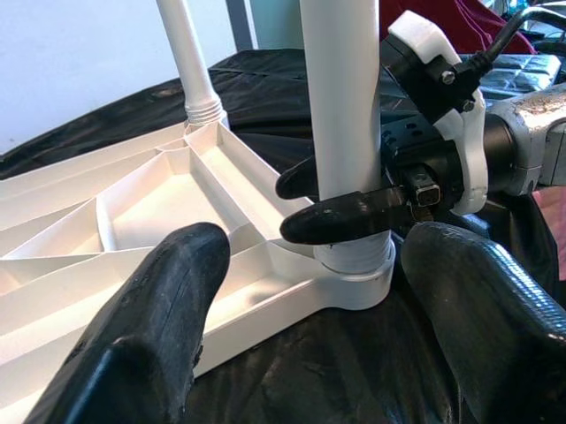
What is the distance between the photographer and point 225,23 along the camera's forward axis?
2.649ft

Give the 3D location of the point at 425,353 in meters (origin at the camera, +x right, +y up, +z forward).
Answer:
(0.079, -0.082, 0.205)

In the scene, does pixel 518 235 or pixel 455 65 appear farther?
pixel 518 235

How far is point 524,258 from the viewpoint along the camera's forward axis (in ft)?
0.87

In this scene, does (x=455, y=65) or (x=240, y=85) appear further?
(x=240, y=85)

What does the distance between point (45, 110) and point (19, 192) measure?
0.30 metres

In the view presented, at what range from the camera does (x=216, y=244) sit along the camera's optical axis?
0.302 feet

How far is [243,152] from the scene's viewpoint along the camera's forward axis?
0.36 m

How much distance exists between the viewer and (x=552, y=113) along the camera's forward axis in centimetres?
19.5

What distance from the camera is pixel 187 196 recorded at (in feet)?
1.14

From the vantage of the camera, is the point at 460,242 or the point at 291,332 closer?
the point at 460,242

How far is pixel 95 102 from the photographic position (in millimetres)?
616

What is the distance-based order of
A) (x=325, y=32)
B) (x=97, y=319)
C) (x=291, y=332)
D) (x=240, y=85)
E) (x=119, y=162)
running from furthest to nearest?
(x=240, y=85) → (x=119, y=162) → (x=291, y=332) → (x=325, y=32) → (x=97, y=319)

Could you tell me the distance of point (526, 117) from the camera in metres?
0.20

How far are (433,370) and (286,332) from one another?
0.09m

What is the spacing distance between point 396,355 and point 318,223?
89mm

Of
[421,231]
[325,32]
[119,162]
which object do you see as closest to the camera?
[421,231]

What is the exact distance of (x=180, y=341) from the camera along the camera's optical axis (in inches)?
2.73

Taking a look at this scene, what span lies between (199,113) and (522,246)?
1.102ft

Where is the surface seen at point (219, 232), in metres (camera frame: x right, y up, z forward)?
(-0.018, -0.006, 0.097)

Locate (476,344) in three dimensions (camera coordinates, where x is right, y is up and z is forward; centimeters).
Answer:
(3.7, -2.6, 7.0)

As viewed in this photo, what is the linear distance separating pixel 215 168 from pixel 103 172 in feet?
0.36

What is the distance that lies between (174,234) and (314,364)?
152 mm
